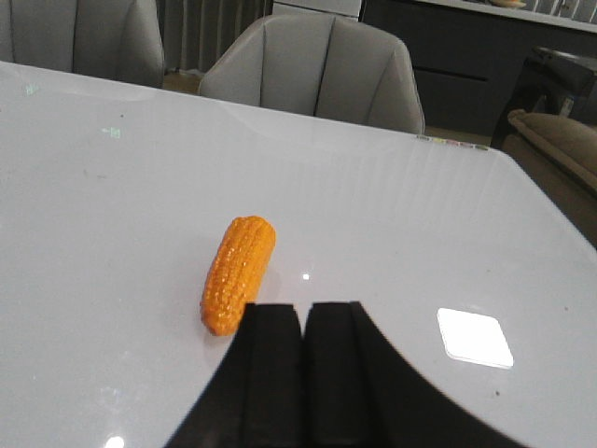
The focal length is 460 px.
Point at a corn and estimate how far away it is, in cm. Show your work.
Position in the image: (241, 260)
Edge pixels: (211, 266), (259, 283)
Apparent span = sqrt((259 - 211)^2 + (283 - 266)^2) = 51 px
Real span: about 4.1 cm
Distance = focal length * real span / apparent span = 460 * 4.1 / 51 = 37.0 cm
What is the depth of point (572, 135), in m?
1.386
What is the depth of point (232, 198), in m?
0.546
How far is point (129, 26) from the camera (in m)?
1.087
